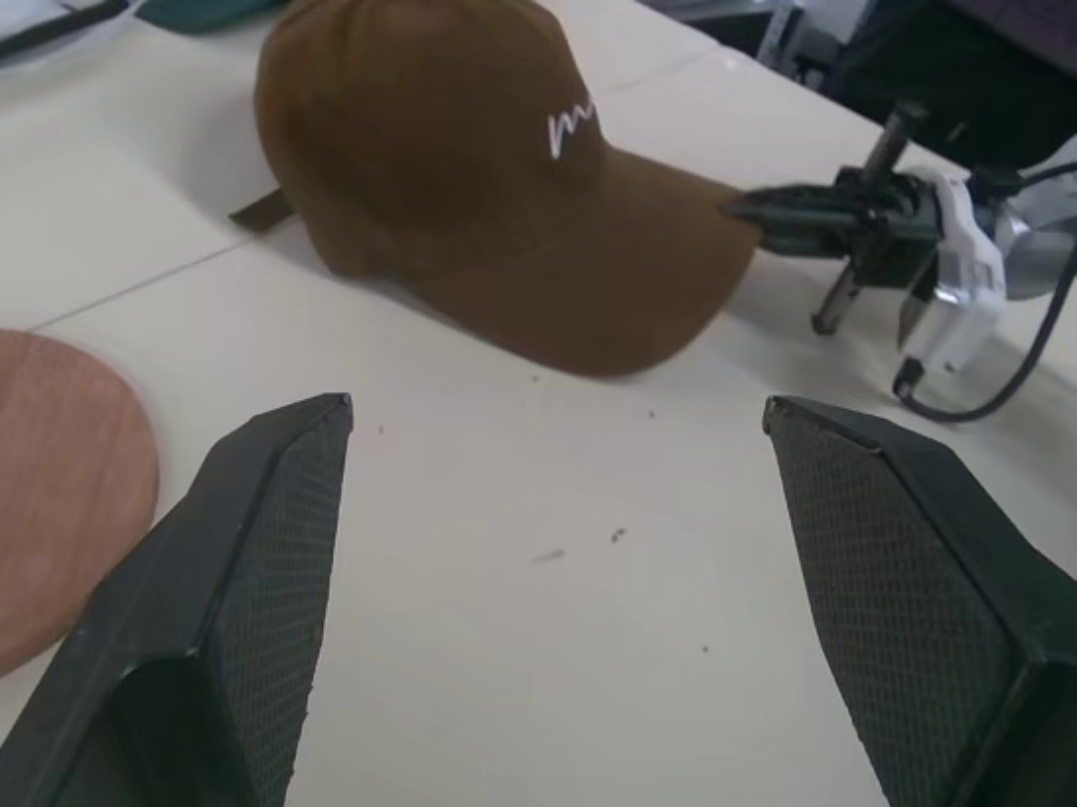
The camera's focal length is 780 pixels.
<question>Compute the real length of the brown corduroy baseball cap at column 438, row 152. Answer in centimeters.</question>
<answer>25.6 cm</answer>
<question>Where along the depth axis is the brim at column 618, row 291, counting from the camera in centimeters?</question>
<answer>36.8 cm</answer>
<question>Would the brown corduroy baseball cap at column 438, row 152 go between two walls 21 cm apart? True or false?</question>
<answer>true</answer>
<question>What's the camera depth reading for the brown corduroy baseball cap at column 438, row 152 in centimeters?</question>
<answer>34.8 cm</answer>
